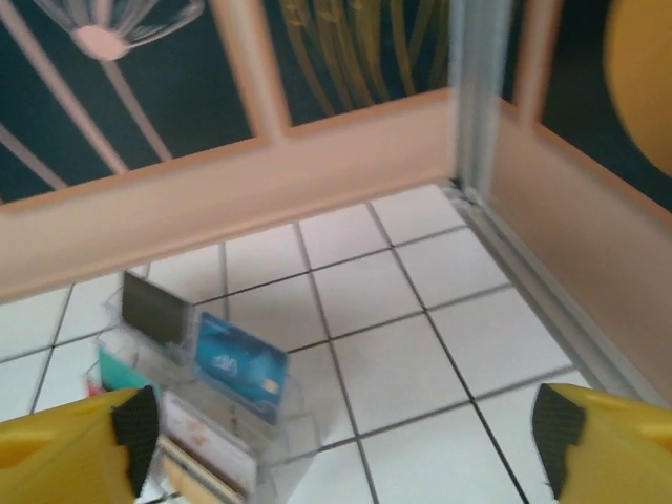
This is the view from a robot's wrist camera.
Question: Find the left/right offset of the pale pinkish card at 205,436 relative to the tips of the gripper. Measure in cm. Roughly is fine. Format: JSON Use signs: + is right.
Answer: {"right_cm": -9}

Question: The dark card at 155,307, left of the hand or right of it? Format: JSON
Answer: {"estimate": "left"}

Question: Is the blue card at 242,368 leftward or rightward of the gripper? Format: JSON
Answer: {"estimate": "left"}

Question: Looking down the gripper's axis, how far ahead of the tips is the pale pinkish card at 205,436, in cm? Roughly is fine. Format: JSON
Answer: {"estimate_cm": 13}

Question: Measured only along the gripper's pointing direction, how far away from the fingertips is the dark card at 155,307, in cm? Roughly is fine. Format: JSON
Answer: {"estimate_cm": 21}

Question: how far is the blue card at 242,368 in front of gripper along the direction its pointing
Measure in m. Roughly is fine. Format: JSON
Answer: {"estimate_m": 0.16}

